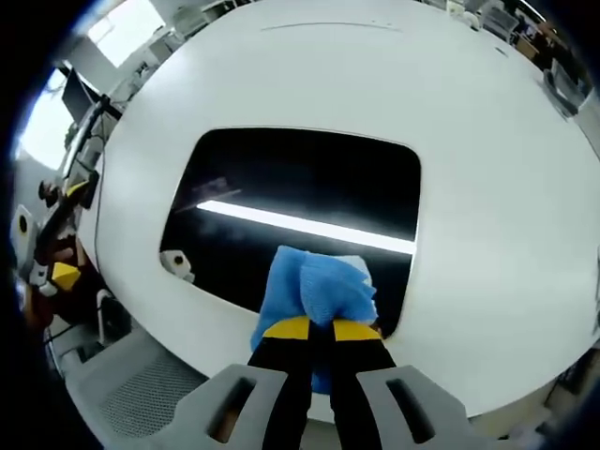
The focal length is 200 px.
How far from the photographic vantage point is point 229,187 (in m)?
0.163

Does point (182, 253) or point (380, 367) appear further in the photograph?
point (182, 253)

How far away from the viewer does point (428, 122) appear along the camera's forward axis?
0.155 meters

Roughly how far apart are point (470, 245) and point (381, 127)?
132mm

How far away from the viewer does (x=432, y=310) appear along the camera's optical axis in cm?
12.2

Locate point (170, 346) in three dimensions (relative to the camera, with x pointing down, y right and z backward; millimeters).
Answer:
(128, -154, -145)

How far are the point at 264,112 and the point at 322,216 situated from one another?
0.448 feet

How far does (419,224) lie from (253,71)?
0.289 meters

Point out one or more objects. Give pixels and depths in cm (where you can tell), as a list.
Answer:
- white round table [487,187]
- blue cleaning cloth [314,289]: 10.2 cm
- mirror [300,216]

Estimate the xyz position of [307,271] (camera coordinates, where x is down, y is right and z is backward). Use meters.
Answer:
(0.023, -0.002, -0.105)

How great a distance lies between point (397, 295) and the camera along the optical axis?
12.5 cm

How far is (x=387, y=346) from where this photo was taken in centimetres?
12.2

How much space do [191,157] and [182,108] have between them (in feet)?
0.458

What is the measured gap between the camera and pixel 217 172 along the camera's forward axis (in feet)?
0.556

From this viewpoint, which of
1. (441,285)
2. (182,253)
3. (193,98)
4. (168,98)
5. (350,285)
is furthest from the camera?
(168,98)

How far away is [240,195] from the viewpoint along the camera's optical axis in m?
0.159

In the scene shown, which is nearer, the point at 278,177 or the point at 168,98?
the point at 278,177

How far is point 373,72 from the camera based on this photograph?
17.9 cm
